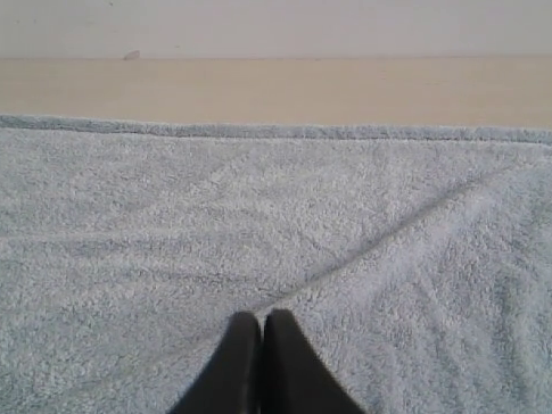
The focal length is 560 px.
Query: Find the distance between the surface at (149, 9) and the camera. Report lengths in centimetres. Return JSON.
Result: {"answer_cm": 61.0}
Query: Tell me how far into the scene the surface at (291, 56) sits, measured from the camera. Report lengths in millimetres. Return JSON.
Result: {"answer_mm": 639}
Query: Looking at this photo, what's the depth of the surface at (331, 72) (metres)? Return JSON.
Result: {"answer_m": 0.611}
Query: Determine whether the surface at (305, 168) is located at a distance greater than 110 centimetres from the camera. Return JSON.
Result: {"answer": false}
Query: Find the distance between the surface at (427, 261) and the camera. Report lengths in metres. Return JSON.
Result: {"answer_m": 0.368}
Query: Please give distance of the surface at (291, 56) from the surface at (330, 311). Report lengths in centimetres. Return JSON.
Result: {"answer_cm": 38.4}
